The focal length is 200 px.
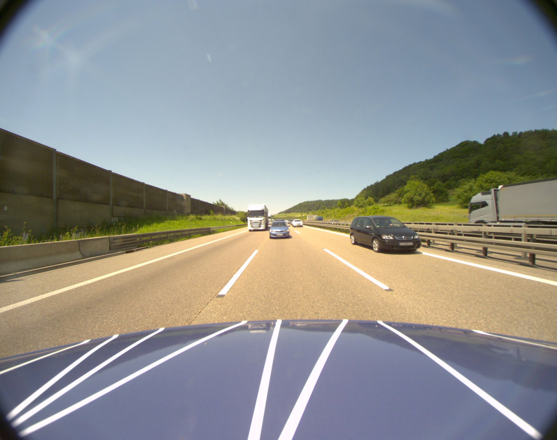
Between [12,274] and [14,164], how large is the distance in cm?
682

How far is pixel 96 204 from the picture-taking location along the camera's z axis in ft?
47.7

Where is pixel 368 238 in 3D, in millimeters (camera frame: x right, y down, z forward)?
(4164, 776, 9189)

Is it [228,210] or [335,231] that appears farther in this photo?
[228,210]

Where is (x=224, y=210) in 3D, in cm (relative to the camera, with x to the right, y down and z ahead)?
(-1640, -333, 5772)

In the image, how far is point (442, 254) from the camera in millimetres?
8627

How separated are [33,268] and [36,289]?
2.25m

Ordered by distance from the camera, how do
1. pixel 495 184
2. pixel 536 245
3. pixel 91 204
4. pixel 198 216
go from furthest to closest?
pixel 495 184
pixel 198 216
pixel 91 204
pixel 536 245

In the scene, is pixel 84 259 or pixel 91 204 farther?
pixel 91 204

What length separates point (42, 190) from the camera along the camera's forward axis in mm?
10500

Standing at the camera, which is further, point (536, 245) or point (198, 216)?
point (198, 216)

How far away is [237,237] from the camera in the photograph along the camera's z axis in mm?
19114

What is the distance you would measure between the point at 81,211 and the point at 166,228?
7444 millimetres

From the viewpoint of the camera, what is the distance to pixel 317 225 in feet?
127

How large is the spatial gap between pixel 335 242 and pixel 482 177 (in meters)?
69.9

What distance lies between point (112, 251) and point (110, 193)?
359 inches

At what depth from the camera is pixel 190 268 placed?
710 centimetres

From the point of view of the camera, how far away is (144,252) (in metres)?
11.2

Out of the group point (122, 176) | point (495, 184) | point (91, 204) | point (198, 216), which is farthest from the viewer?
point (495, 184)

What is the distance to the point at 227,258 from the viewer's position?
8784mm

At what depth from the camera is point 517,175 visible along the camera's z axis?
5651 cm

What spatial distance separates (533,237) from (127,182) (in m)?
25.1

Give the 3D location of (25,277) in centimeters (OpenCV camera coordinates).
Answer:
(-805, 174, 621)
